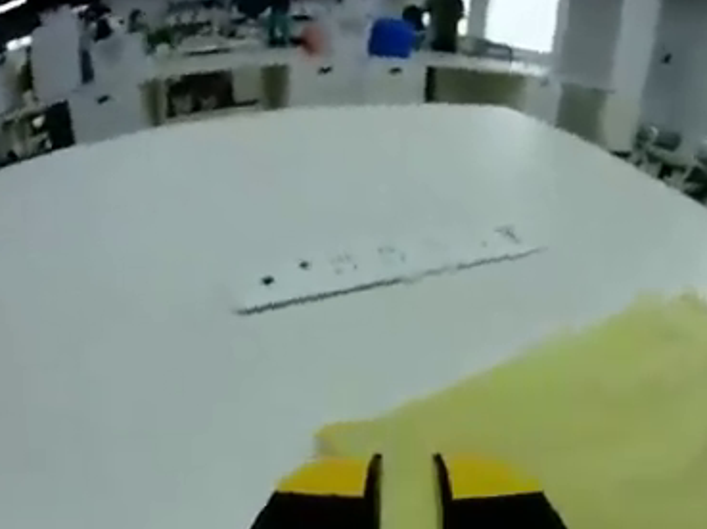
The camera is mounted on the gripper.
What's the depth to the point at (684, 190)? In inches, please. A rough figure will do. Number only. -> 73
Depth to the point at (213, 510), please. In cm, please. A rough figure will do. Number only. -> 16
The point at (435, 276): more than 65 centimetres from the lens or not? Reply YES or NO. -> NO
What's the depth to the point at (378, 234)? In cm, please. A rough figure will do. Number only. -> 37
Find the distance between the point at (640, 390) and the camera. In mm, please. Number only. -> 204
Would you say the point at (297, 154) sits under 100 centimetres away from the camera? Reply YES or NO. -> YES
